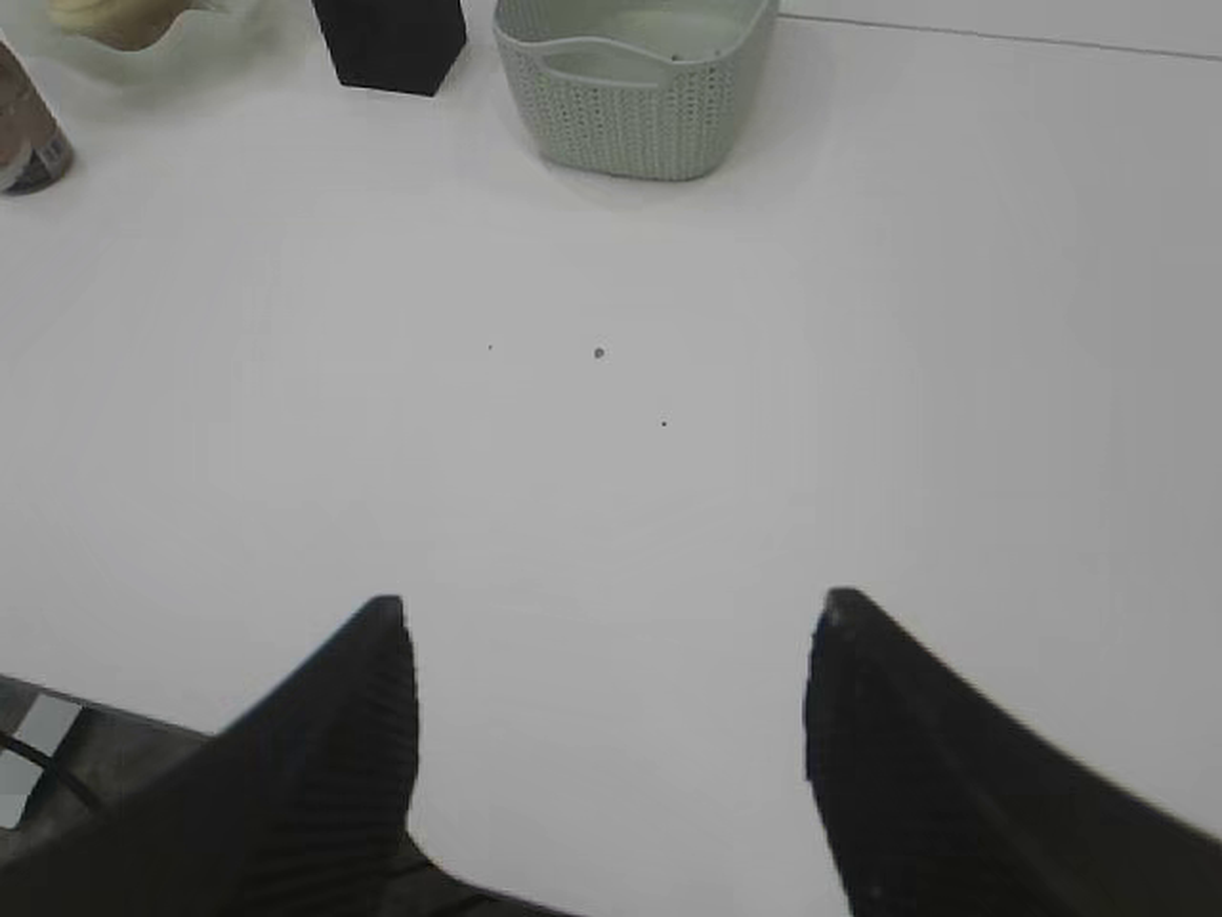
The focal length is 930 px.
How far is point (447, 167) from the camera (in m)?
0.602
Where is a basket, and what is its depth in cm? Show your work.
Position in the image: (631, 86)
Endpoints: (512, 90), (753, 90)
Size in the image = 753 - 512 = 241 px
Physical size ≈ 14.1 cm
Depth = focal length × physical size / size in the image = 930 × 14.1 / 241 = 54.4 cm
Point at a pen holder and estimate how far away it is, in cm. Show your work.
Position in the image: (396, 46)
Endpoints: (329, 48), (461, 48)
Size in the image = 461 - 329 = 132 px
Physical size ≈ 8.9 cm
Depth = focal length × physical size / size in the image = 930 × 8.9 / 132 = 62.7 cm
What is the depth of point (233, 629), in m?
0.421
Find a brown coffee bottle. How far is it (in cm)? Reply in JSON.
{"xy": [35, 153], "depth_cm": 59.3}
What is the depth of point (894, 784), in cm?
8.9
